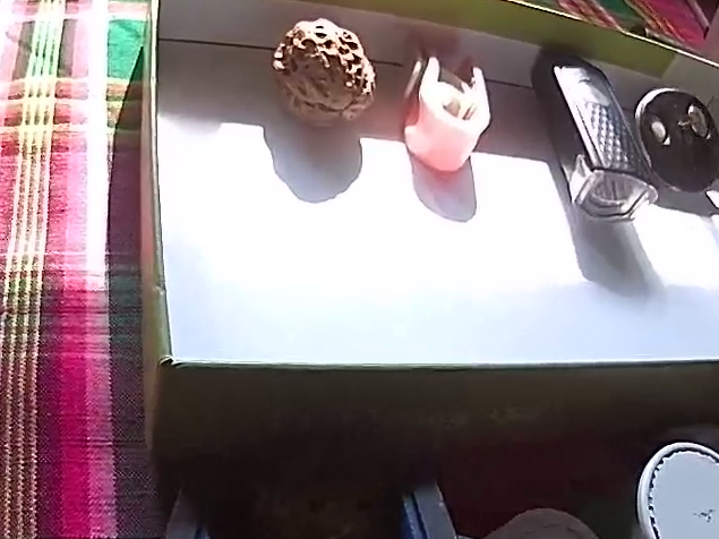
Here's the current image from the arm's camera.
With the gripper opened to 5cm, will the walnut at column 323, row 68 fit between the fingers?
Yep

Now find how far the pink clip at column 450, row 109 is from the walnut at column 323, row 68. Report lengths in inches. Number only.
1.8

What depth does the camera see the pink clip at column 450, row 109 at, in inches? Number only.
8.0

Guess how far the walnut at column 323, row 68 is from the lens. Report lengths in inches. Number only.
7.1

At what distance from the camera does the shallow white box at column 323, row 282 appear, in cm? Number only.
16.6

